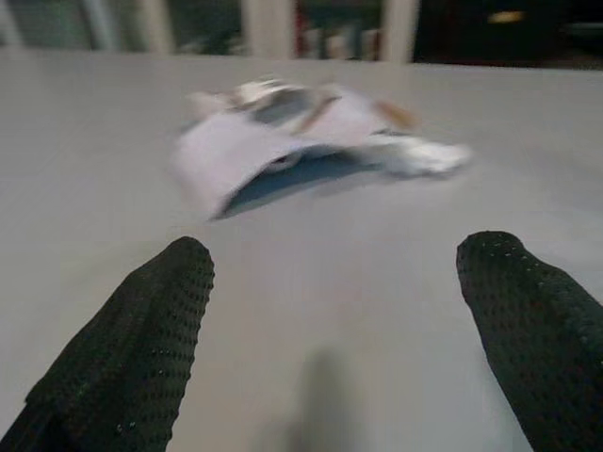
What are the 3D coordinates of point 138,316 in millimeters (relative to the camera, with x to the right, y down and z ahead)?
(-29, 16, 66)

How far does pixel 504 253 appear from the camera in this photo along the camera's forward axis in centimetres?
8.3

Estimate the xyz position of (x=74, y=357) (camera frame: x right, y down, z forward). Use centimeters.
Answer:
(-3.6, 2.1, 6.0)

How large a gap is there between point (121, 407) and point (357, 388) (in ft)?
0.384

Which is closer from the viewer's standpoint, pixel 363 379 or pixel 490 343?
pixel 490 343

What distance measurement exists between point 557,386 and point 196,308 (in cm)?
7.2

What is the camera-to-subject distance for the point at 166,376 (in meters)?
0.071

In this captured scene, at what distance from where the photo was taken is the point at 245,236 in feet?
0.798

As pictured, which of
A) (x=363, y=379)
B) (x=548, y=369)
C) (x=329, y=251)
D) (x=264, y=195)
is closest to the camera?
(x=548, y=369)

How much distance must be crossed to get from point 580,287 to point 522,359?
17 millimetres

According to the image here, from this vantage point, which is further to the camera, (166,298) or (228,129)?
(228,129)

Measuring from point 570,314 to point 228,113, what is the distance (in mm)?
299

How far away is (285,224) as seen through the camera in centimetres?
25.3

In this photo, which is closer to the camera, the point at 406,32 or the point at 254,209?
the point at 254,209

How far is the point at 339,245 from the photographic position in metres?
0.234

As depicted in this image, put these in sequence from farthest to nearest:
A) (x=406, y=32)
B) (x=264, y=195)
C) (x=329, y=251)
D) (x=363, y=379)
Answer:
(x=406, y=32), (x=264, y=195), (x=329, y=251), (x=363, y=379)

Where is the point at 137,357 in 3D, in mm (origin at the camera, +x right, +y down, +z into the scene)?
(-27, 21, 62)

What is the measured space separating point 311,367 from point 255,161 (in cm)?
14.8

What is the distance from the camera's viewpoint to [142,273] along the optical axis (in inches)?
3.10

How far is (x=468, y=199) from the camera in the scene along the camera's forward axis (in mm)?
274

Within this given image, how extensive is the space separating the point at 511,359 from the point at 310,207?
199 millimetres

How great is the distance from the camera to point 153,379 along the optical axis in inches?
2.62

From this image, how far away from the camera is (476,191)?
28.3cm
